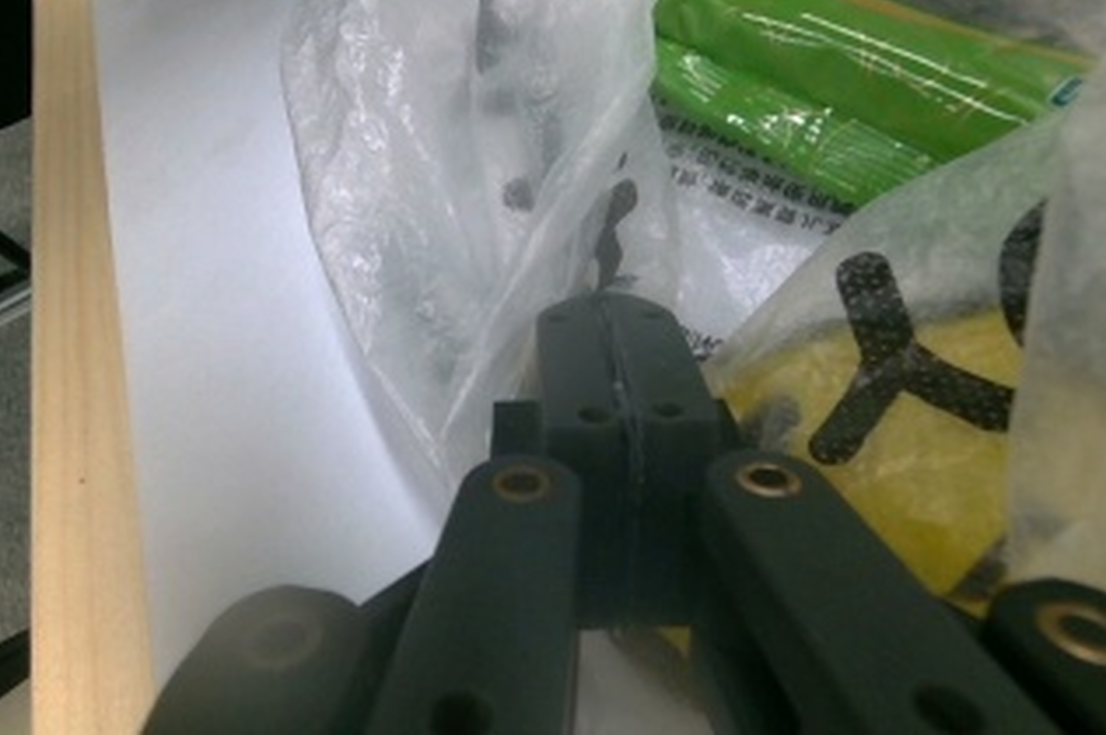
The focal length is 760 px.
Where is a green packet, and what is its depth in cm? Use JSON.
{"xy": [883, 26], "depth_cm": 11.5}
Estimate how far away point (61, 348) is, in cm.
17.8
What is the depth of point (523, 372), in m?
0.105
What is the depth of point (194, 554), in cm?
12.3
